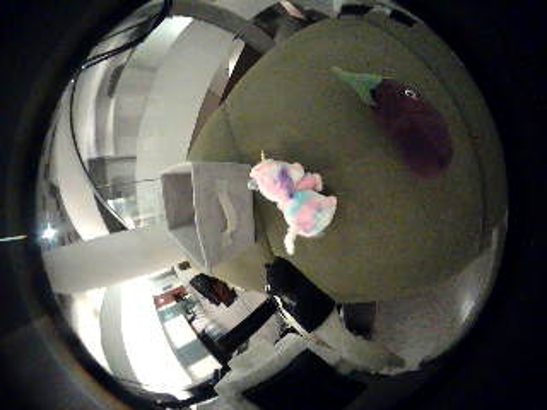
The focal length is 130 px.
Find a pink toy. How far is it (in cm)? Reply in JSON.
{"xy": [308, 210], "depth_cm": 16.6}
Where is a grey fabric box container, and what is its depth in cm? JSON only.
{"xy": [207, 197], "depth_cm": 23.9}
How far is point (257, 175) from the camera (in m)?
0.18
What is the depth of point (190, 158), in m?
0.61
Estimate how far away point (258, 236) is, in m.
0.36
